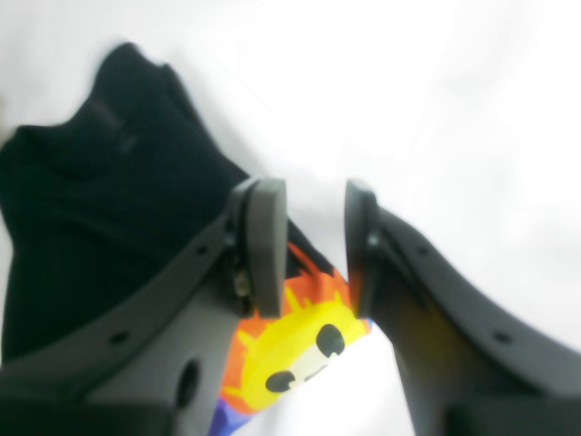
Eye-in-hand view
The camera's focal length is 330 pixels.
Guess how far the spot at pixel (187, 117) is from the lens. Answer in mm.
about 300 millimetres
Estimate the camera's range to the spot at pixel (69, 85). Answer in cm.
about 35.8 centimetres
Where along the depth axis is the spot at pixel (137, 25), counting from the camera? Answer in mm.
about 342 millimetres
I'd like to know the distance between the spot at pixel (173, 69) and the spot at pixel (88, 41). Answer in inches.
about 4.8 inches
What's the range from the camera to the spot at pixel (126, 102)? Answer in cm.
about 31.8 centimetres
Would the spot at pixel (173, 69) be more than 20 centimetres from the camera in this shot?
yes
